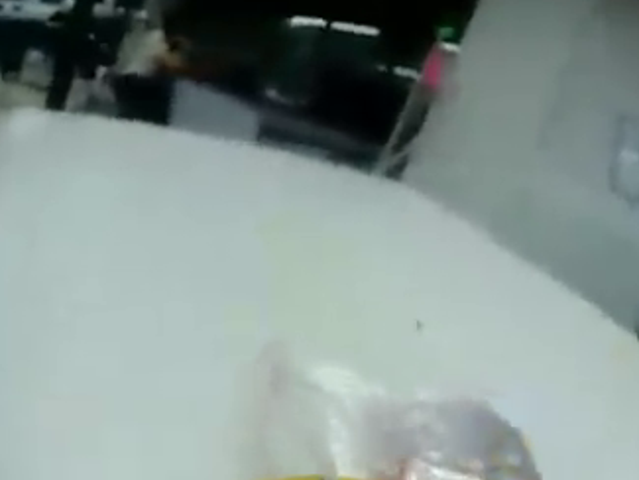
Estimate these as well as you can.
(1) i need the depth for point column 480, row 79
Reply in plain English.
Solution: About 2.303m.
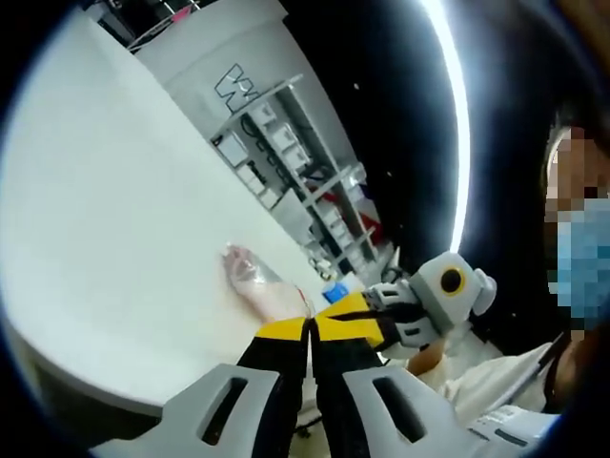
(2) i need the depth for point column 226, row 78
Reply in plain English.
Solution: About 1.951m.
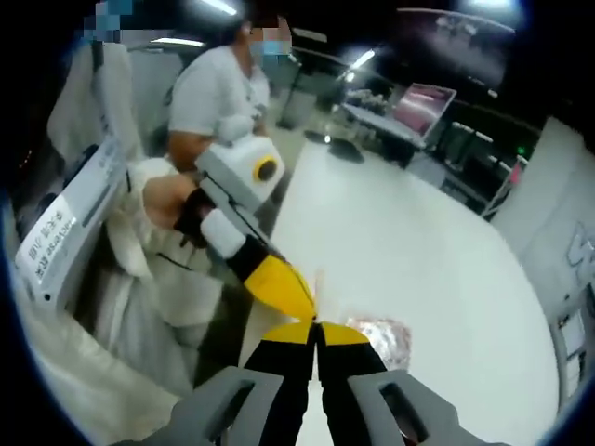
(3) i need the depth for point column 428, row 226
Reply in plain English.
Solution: About 0.380m.
